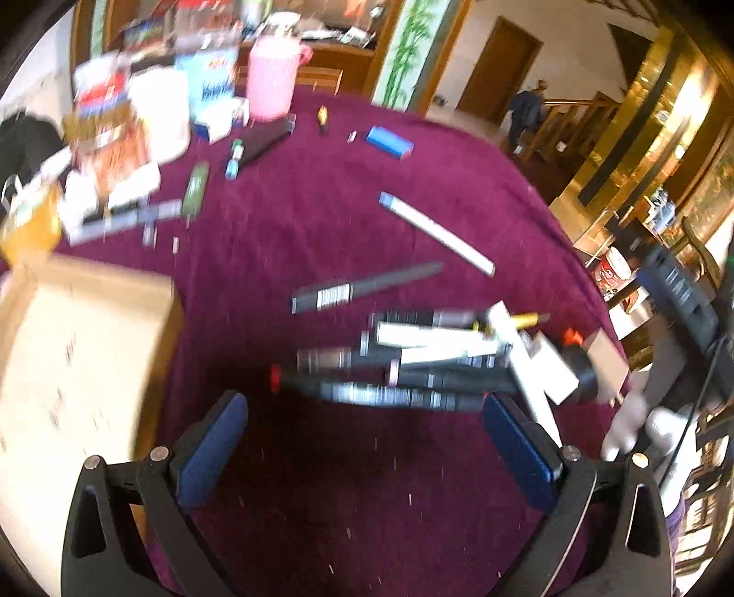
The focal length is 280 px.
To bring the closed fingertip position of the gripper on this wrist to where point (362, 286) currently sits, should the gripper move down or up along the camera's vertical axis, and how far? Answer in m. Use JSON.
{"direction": "up", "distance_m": 0.052}

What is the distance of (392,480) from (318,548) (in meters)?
0.06

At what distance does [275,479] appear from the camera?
0.440 ft

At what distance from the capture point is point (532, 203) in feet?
1.39

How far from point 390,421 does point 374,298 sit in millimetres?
95

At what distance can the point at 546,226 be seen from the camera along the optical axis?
0.39 metres

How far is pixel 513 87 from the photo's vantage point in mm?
3129

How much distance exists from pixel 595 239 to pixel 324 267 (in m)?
2.29

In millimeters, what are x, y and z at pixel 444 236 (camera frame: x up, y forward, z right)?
(77, 285, 84)

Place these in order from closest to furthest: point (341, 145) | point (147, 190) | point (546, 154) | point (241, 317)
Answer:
point (241, 317)
point (147, 190)
point (341, 145)
point (546, 154)

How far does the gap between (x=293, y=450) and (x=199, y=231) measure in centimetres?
19.5

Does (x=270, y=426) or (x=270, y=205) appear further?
(x=270, y=205)

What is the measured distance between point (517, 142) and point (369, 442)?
353.5 centimetres

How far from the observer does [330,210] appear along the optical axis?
10.49 inches

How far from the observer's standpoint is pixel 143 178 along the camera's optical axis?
20.8 cm

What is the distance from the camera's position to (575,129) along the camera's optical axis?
214.8 cm

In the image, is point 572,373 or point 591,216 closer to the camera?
point 572,373

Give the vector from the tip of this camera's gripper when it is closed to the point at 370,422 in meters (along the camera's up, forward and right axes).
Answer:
(-0.037, 0.037, 0.003)

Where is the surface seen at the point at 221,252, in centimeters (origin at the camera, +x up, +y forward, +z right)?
(4.6, 20.7, -11.8)

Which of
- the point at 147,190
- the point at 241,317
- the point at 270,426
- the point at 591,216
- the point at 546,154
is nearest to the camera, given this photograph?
the point at 270,426

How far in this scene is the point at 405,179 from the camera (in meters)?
0.34

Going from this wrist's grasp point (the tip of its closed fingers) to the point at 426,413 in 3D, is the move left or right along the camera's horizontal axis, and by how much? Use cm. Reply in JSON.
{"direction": "right", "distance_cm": 4.2}

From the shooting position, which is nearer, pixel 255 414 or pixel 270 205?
pixel 255 414

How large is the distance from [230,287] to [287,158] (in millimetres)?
203

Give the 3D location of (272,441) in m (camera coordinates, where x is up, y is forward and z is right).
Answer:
(-0.077, 0.146, -0.055)

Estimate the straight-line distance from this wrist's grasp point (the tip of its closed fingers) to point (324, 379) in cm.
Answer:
3.9

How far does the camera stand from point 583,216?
1.54 metres
